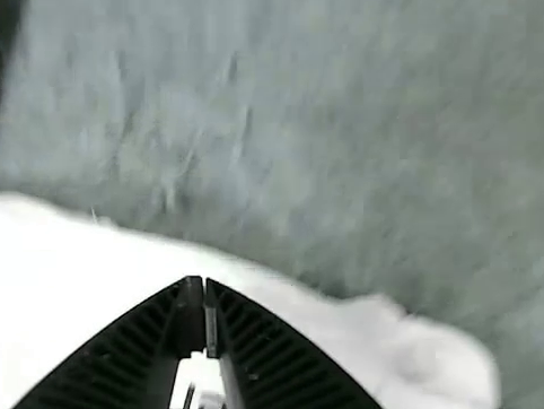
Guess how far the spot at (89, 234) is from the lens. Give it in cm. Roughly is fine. I'd estimate 18 cm.
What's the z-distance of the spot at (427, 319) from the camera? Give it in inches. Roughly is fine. 9 in.
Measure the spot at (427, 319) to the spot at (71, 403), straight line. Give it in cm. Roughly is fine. Around 17 cm.
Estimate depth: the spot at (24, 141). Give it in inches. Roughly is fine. The camera is 7 in from the spot at (24, 141).
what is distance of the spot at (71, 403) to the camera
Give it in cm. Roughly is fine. Somewhere near 8 cm.
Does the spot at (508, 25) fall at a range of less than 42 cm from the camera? yep
